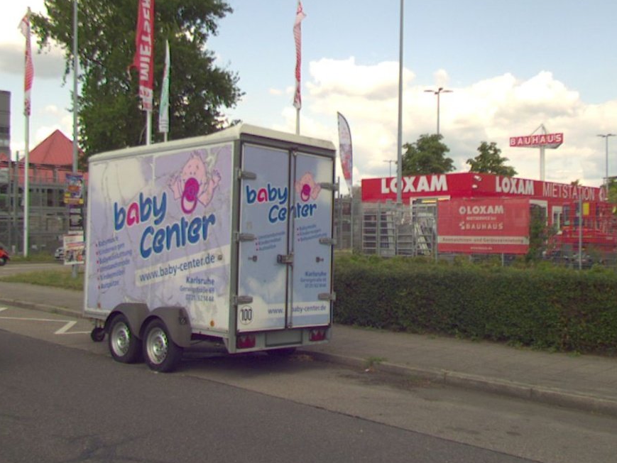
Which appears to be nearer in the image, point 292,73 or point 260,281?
point 260,281

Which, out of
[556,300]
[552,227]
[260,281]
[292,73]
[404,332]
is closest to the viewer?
[260,281]

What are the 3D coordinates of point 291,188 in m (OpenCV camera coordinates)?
(-0.19, -0.46, 7.88)

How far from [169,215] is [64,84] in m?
46.3

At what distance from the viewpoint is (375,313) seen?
10951 mm

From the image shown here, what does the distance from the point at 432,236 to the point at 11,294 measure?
763 inches

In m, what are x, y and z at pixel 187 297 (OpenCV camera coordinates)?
(-1.33, 0.71, 7.80)

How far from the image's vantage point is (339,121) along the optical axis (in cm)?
2638

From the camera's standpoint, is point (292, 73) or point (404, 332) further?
point (292, 73)

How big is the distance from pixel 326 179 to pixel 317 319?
159 centimetres

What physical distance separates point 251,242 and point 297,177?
1.01 meters

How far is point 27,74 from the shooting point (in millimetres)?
33780

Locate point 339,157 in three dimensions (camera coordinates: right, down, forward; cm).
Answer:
(37, -87, 855)

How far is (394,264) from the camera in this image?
455 inches

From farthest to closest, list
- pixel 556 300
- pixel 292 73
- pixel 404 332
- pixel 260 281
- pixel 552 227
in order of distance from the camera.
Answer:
pixel 292 73
pixel 552 227
pixel 404 332
pixel 556 300
pixel 260 281

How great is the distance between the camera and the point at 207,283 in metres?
7.59

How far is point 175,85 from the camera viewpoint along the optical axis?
46.6 metres

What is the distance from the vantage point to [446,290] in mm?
10017

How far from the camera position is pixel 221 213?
7.47m

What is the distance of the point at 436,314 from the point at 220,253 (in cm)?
419

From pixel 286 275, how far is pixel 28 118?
29.8m

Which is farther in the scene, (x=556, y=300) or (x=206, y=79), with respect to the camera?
(x=206, y=79)

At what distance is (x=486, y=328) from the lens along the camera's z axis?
9.64 meters
